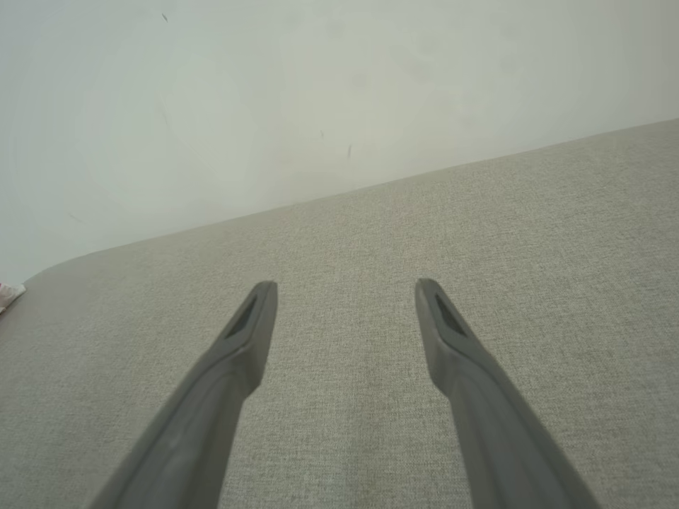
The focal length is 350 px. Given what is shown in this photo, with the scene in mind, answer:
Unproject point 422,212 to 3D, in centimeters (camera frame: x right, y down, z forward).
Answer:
(7.7, -3.9, 31.9)

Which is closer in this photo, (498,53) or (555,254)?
(555,254)

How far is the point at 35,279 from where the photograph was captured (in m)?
0.546

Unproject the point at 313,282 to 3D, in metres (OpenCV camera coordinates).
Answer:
(-0.021, 0.023, 0.281)

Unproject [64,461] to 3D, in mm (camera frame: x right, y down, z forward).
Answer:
(-184, 138, 221)

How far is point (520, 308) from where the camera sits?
0.649ft

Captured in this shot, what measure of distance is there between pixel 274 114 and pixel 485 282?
440 millimetres

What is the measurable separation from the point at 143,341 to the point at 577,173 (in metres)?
0.400

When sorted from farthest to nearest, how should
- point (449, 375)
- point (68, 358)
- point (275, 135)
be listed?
1. point (275, 135)
2. point (68, 358)
3. point (449, 375)

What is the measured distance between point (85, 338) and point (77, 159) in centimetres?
45.4

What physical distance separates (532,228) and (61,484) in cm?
36.4

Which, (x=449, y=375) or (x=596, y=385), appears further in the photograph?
(x=596, y=385)

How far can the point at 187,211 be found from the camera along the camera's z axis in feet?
2.177

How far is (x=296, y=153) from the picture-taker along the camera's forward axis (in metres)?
0.572

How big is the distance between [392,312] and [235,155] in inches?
18.13

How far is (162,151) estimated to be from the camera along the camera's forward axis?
60.4cm

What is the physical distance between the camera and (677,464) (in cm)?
11.8

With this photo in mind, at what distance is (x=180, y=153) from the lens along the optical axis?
23.64 inches

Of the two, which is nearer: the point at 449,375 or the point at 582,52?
the point at 449,375

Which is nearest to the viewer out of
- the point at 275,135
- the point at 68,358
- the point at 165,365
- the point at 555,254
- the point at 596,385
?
the point at 596,385

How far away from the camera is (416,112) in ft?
1.670

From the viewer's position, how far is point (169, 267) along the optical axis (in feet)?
1.285

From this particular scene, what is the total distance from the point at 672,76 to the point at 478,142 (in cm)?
25.5
